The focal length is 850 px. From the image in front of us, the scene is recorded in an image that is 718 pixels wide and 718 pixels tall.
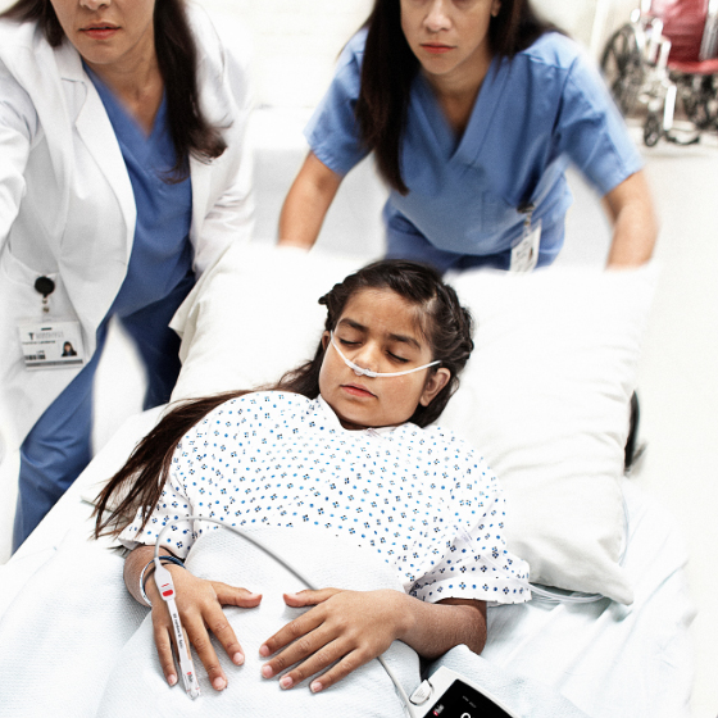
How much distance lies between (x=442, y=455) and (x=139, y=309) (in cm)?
64

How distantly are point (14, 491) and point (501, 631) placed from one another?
817 mm

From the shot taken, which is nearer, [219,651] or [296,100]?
[219,651]

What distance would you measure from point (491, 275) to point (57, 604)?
0.89 metres

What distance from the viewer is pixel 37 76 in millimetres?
1217

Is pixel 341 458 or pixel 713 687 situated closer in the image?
pixel 341 458

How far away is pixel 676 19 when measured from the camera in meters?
1.52

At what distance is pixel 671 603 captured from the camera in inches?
51.1

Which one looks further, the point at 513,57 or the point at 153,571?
the point at 513,57

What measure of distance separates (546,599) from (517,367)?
362 mm

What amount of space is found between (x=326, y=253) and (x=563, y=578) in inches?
26.0

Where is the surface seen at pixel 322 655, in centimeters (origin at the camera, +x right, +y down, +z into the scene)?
(-4, 32, 89)

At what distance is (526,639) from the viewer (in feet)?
3.92

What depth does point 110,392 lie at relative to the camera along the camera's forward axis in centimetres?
151

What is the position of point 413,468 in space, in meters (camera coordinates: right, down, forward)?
(0.07, 0.14, 1.12)

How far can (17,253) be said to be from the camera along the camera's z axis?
52.0 inches

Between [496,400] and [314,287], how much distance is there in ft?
1.16

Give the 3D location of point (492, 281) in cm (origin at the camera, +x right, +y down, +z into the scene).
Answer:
(23, -13, 148)

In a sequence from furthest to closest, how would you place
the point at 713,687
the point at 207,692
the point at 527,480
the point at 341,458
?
the point at 713,687
the point at 527,480
the point at 341,458
the point at 207,692

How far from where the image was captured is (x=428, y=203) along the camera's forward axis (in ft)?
4.87

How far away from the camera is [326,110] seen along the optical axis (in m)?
1.42

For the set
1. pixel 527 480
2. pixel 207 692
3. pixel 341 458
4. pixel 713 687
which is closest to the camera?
pixel 207 692

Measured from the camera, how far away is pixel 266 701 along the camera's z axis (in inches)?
33.8
